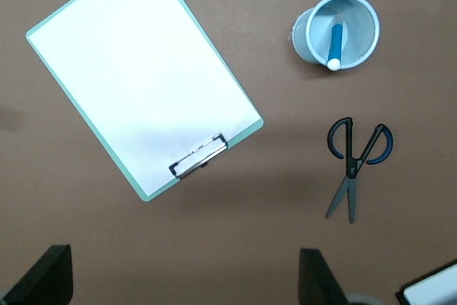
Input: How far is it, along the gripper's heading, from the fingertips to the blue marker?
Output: 36.3 cm
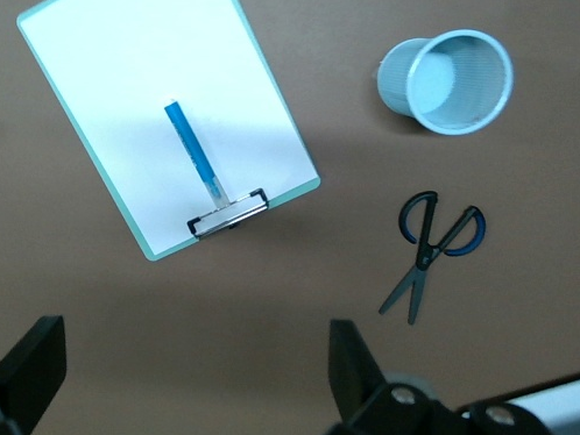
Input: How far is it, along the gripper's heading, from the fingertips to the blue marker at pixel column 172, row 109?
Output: 33.2 cm
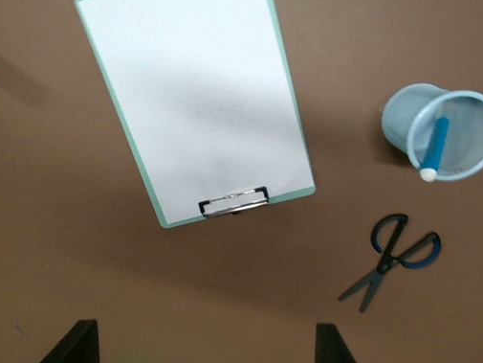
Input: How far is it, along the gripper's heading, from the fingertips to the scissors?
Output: 34.4 cm
